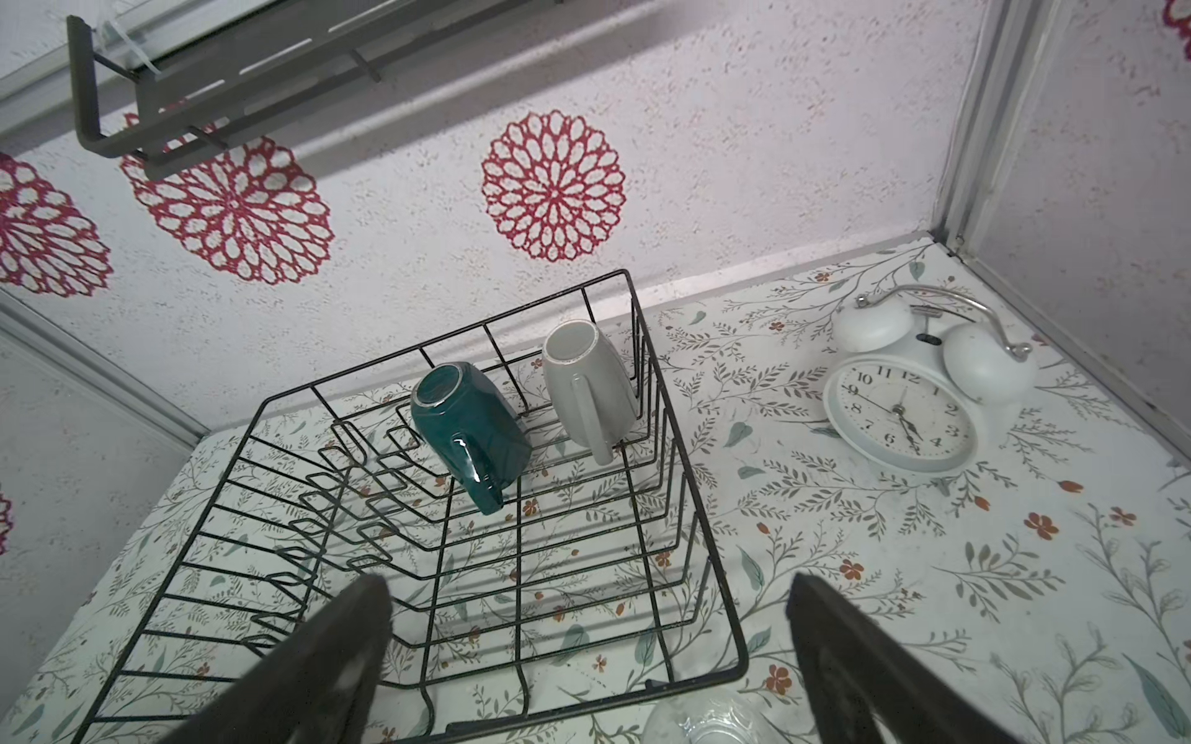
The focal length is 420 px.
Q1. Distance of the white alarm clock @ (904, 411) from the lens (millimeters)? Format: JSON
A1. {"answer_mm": 306}

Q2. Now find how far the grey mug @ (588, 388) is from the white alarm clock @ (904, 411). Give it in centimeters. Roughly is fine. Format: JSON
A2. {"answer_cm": 24}

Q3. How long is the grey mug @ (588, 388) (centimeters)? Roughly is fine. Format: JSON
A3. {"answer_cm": 12}

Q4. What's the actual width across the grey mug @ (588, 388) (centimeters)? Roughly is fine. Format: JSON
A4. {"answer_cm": 7}

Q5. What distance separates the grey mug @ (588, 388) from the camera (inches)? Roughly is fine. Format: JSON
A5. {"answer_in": 14}

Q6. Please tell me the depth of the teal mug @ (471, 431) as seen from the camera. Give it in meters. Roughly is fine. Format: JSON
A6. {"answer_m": 0.38}

